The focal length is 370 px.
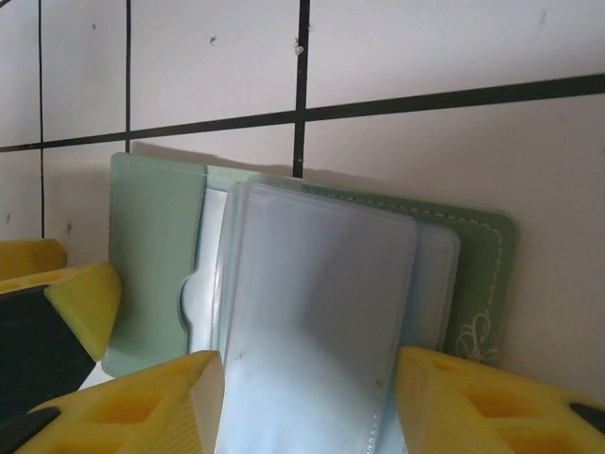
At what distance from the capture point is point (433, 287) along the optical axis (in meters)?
0.090

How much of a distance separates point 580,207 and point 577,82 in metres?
0.025

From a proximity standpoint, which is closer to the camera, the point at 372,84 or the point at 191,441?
the point at 191,441

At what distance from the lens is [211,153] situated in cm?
14.0

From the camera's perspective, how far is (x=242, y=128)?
0.426 ft

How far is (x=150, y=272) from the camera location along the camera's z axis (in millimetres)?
154

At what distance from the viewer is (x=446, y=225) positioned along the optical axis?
0.091m

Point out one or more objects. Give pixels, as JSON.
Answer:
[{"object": "clear sleeve", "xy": [321, 303]}]

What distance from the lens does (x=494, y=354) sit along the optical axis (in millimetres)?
86

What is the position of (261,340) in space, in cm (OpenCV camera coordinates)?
(-1.3, 3.5, 11.9)

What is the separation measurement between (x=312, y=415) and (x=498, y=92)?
9.8cm

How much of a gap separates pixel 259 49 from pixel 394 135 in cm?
5.8

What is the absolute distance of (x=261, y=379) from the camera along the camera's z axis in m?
0.119

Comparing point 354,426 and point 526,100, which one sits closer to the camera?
point 526,100

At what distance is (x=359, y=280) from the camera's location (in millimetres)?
99

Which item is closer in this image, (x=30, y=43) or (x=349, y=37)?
(x=349, y=37)

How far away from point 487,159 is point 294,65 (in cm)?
6.5

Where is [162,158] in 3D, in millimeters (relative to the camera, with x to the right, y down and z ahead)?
(-59, -31, 158)
